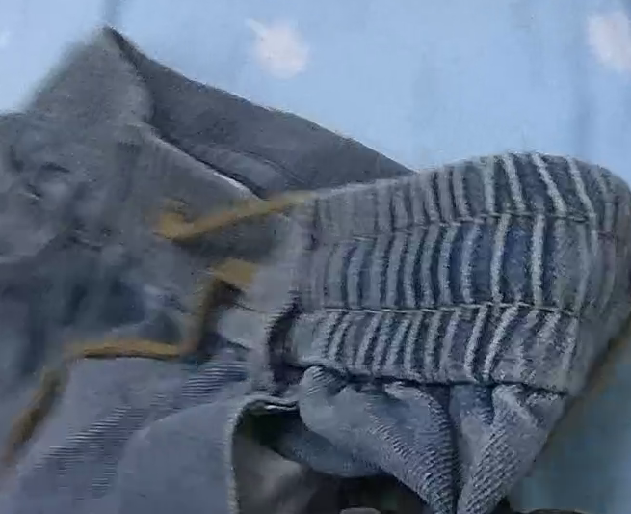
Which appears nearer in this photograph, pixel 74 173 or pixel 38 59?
pixel 74 173

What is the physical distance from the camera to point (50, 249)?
0.300 m

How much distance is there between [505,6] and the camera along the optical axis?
0.943 feet

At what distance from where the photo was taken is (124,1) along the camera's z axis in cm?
41.9

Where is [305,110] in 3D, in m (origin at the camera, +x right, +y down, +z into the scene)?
(-0.005, -0.064, 0.312)

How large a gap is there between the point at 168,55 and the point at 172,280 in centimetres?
16.3

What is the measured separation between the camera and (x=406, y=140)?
11.10 inches

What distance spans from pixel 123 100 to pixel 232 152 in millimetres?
66

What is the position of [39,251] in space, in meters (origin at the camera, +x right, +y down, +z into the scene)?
(-0.123, -0.004, 0.301)

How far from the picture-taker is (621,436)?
0.201 meters

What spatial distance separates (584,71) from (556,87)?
13 millimetres

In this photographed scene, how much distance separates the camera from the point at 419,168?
0.898 ft

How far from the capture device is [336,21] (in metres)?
0.326

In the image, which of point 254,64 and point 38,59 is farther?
point 38,59

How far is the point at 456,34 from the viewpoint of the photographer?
293 millimetres

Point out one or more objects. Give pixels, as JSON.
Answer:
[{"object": "brown drawstring", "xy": [144, 349]}, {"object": "elastic waistband", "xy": [460, 264]}]

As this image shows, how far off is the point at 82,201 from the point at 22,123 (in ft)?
0.250
